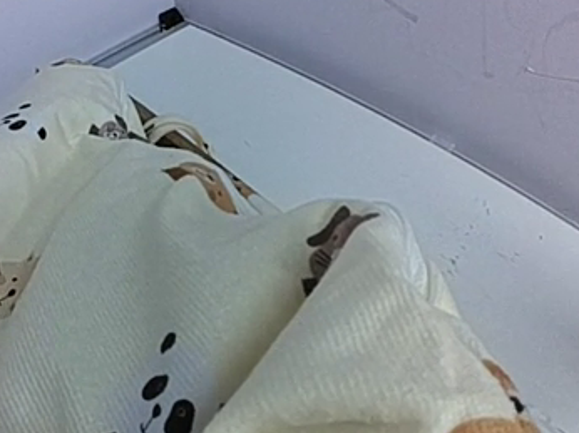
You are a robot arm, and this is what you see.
foreground pick, the spot at x=128, y=29 vs the spot at x=440, y=348 ... spot at x=440, y=348
estimated depth of the spot at x=486, y=56 (mm) ... 522
depth at the spot at x=203, y=201 (mm) ... 162
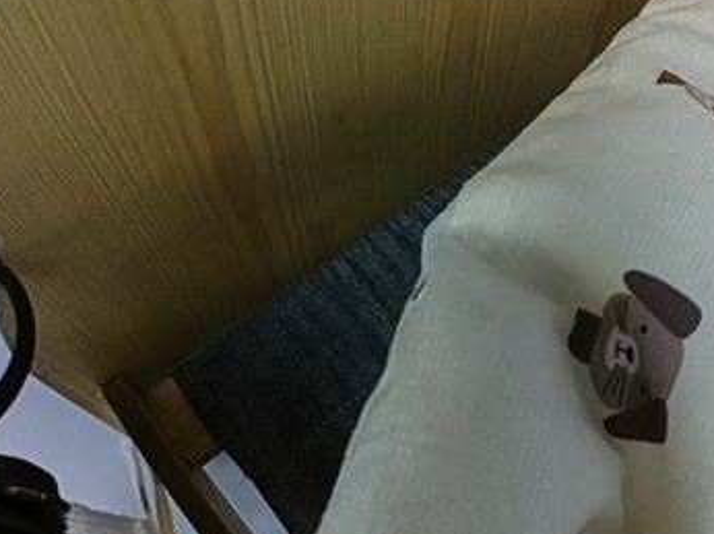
foreground pick, the spot at x=677, y=75 vs the spot at x=710, y=469 ... spot at x=710, y=469
estimated depth of the spot at x=424, y=31 (mm) ... 216
depth at the spot at x=225, y=225 (mm) ... 228
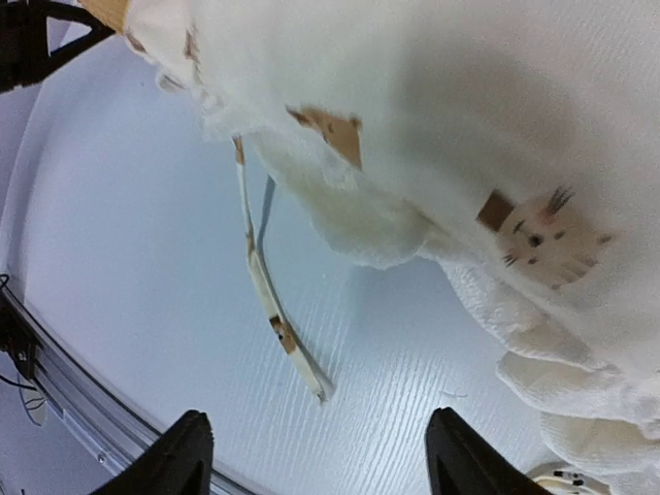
foreground pick, the spot at x=339, y=479 vs the spot at x=361, y=24 ... spot at x=361, y=24
estimated depth of the spot at x=273, y=284 (mm) ... 254
depth at the spot at x=410, y=378 (mm) ... 216
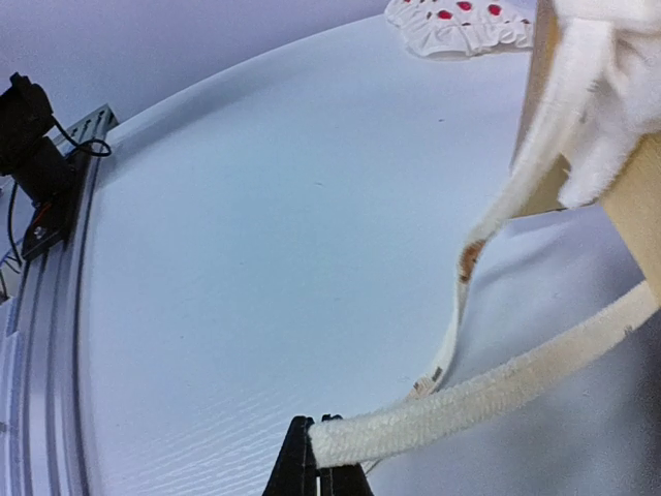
estimated depth of the spot at x=575, y=282 (mm) ... 158
depth at the spot at x=296, y=353 (mm) ... 174
